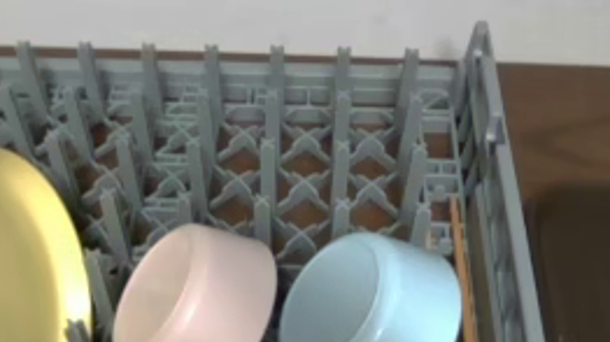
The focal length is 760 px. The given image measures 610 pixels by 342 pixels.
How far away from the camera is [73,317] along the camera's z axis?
0.484 meters

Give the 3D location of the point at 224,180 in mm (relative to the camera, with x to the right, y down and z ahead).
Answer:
(-67, 8, 620)

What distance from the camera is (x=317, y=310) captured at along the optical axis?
453 mm

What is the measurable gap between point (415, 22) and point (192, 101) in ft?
0.714

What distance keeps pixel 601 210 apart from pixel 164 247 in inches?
13.98

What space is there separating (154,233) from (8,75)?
0.783 ft

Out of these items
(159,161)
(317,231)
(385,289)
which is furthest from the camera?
(159,161)

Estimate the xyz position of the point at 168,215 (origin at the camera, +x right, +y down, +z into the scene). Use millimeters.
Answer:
(-109, 35, 590)

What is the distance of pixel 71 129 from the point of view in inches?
24.65

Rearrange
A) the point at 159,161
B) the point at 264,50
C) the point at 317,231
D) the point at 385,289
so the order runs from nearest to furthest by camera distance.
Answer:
the point at 385,289 < the point at 317,231 < the point at 159,161 < the point at 264,50

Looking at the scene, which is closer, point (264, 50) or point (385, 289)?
point (385, 289)

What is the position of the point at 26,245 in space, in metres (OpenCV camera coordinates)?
(-0.179, 0.048, 0.468)

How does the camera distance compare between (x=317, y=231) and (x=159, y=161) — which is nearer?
(x=317, y=231)

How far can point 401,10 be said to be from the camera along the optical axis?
71.2cm

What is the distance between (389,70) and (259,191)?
6.90 inches

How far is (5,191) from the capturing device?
44.9cm

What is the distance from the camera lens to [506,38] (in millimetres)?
729

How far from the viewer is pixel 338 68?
664 millimetres

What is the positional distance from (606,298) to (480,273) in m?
0.102

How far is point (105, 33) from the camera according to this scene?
741 mm

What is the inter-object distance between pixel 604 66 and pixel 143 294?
0.504 metres

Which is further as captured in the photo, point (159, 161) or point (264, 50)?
point (264, 50)

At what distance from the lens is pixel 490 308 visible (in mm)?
512
